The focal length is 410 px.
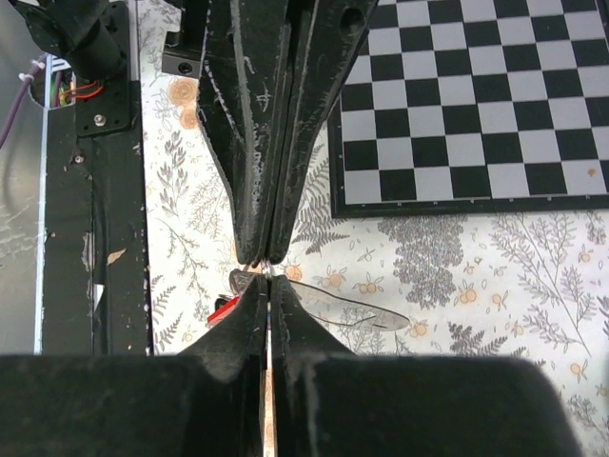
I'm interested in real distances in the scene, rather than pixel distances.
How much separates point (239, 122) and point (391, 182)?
30.8cm

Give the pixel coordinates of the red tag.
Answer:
(223, 310)

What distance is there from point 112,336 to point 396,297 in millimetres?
297

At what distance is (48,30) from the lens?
0.395 meters

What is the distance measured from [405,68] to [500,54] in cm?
10.2

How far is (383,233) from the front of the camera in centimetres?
43.8

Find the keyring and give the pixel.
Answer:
(268,276)

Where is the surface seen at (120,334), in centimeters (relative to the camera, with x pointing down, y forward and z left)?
(11.2, 41.8, 19.5)

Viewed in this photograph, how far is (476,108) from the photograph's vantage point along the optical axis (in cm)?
45.2

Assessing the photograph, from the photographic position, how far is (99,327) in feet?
1.380

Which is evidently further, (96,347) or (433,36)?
(433,36)

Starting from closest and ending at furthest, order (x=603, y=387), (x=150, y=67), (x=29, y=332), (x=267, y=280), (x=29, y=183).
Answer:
(x=267, y=280), (x=603, y=387), (x=29, y=332), (x=29, y=183), (x=150, y=67)

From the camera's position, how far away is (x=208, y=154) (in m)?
0.475

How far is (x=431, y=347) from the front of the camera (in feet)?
1.326

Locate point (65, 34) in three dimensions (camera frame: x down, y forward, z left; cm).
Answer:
(-19.8, 40.0, 24.4)

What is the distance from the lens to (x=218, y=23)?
0.146 m

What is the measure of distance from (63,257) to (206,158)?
19.8 cm

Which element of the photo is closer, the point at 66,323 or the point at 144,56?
the point at 66,323

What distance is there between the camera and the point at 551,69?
1.516 ft
